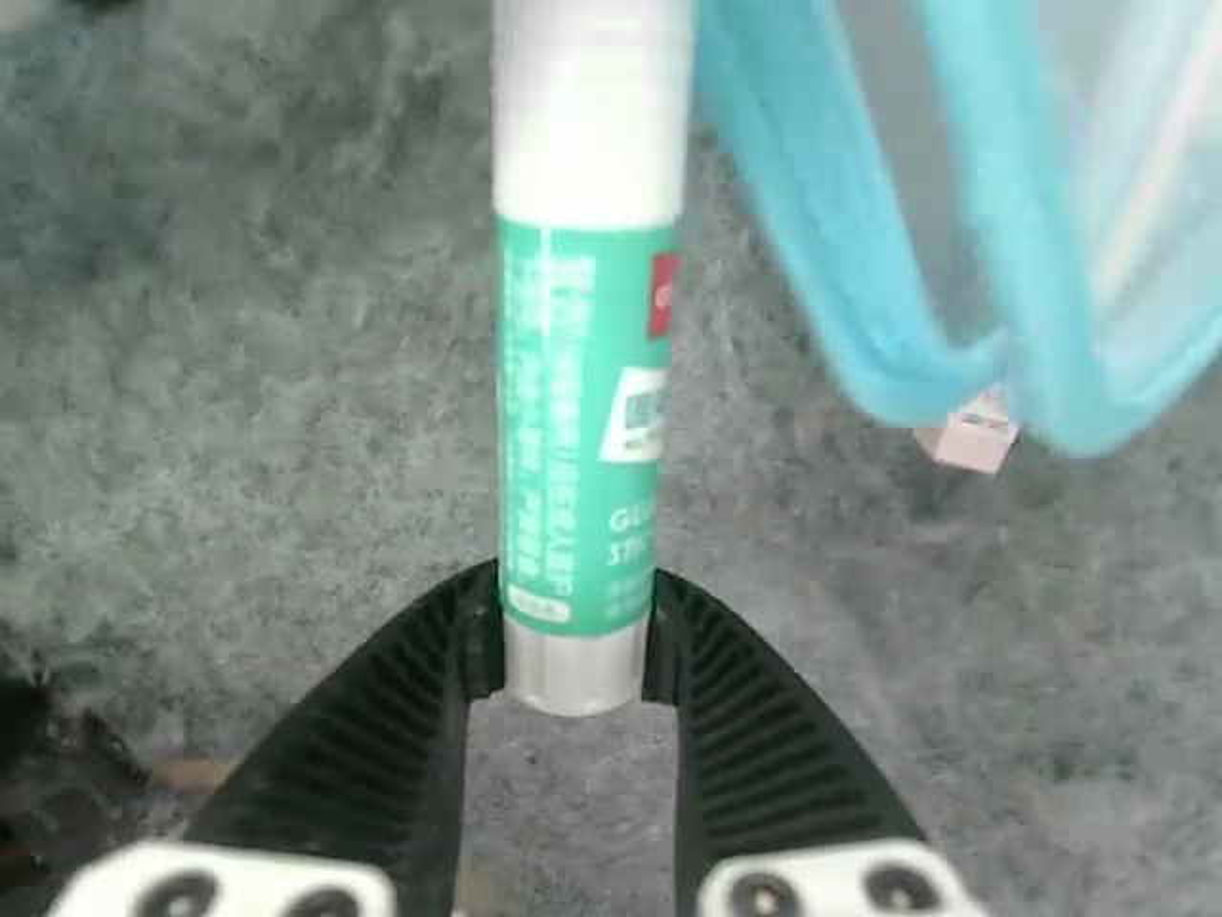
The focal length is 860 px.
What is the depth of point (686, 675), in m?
0.110
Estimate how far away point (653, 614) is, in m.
0.122
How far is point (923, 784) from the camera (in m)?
0.236
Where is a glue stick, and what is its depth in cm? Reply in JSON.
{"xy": [592, 75], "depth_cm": 8.6}
